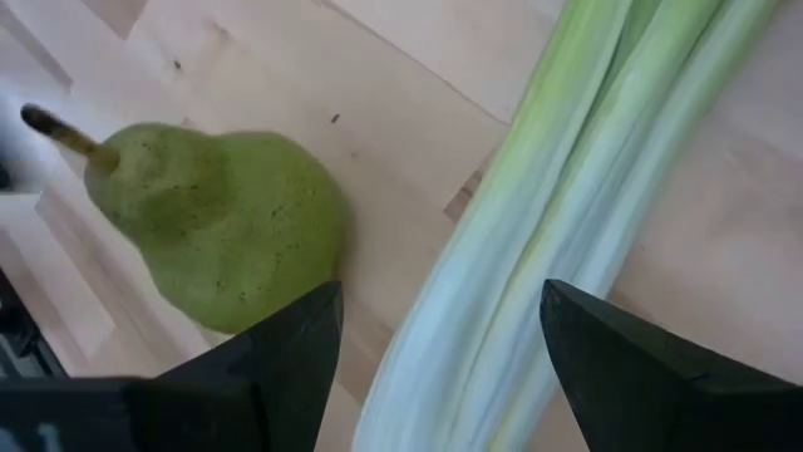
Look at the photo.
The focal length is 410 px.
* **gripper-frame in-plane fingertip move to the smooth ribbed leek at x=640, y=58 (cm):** right 6, up 6
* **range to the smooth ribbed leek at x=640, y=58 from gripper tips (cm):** 9
